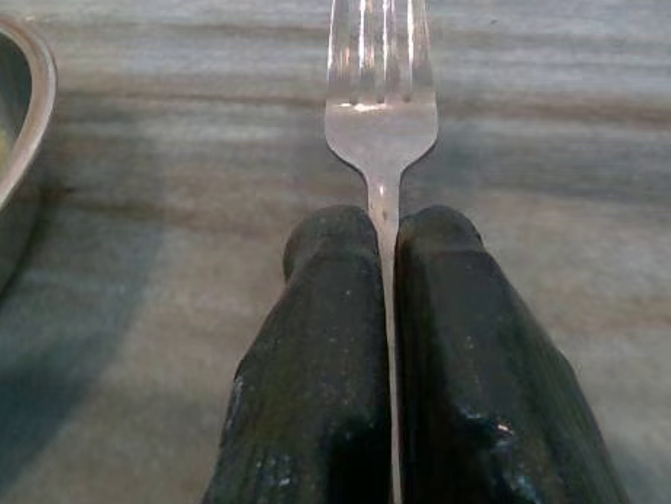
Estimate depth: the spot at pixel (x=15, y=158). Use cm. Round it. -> around 10 centimetres
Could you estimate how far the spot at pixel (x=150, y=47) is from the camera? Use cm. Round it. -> around 19 centimetres
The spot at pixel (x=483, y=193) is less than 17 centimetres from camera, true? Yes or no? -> yes
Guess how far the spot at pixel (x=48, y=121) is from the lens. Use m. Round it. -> around 0.11 metres
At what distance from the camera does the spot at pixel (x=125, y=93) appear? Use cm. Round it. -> around 17 centimetres
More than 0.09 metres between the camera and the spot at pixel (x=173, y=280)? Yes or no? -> yes
